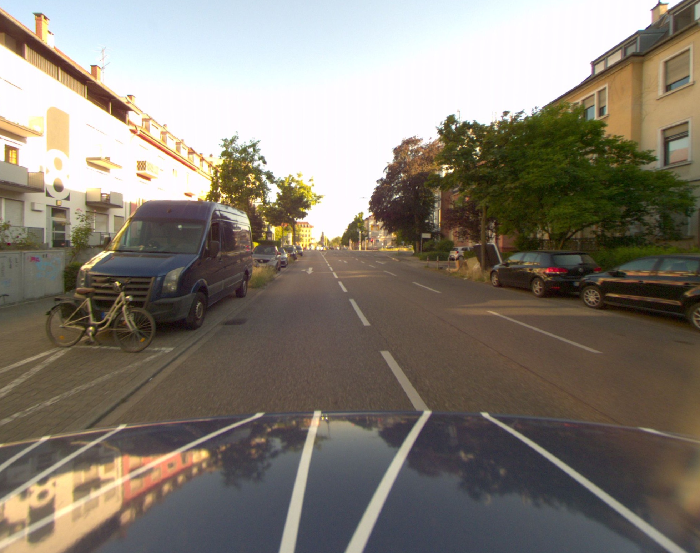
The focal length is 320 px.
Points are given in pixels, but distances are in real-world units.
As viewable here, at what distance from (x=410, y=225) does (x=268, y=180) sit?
37.7 meters

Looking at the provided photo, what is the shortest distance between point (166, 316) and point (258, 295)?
5933 millimetres

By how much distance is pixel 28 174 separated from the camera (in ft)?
46.2

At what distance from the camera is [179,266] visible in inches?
216

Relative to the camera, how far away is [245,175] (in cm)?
1245

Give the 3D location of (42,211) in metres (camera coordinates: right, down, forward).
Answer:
(-16.03, -3.35, 15.12)

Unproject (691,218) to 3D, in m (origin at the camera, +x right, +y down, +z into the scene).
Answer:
(16.27, -2.89, 17.22)

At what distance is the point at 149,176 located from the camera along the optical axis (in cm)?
2516

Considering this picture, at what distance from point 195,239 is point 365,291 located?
6.26m

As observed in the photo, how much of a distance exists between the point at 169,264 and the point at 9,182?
46.7ft

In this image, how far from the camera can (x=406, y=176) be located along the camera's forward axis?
4693cm

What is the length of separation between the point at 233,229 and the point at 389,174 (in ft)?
146

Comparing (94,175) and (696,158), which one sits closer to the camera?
(696,158)

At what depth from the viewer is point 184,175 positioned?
107 ft

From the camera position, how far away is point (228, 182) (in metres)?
11.7

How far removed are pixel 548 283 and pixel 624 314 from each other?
1855 millimetres

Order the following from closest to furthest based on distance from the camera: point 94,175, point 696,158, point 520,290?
point 520,290, point 696,158, point 94,175

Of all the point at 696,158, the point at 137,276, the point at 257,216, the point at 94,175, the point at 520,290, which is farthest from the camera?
the point at 257,216

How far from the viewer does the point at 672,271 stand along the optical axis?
23.9ft

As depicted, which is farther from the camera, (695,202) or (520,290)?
(695,202)

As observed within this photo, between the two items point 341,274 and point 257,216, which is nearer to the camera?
point 341,274

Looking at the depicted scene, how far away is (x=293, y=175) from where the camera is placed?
40704mm

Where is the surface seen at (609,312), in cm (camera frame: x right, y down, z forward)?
(664, 89, 927)
